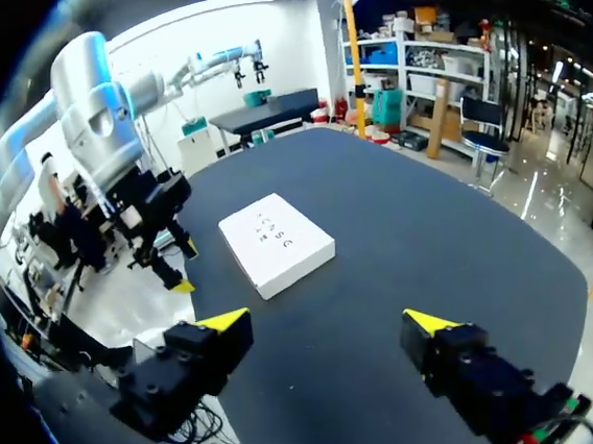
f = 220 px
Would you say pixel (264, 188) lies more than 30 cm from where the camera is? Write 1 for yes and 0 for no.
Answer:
1
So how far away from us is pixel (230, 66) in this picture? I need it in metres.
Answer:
1.772
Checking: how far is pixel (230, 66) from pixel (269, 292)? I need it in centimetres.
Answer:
235.2
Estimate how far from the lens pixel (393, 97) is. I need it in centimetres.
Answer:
225.9
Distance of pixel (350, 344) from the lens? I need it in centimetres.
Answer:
24.9
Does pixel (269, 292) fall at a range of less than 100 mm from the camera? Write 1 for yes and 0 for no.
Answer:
0
